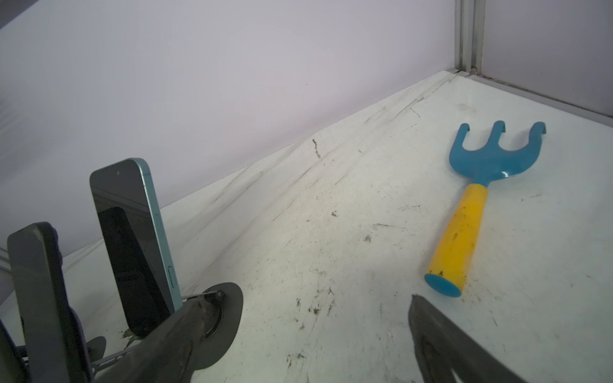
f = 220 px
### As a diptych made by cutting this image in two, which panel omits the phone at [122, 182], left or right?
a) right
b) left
a

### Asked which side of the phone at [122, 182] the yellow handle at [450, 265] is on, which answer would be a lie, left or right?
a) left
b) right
a

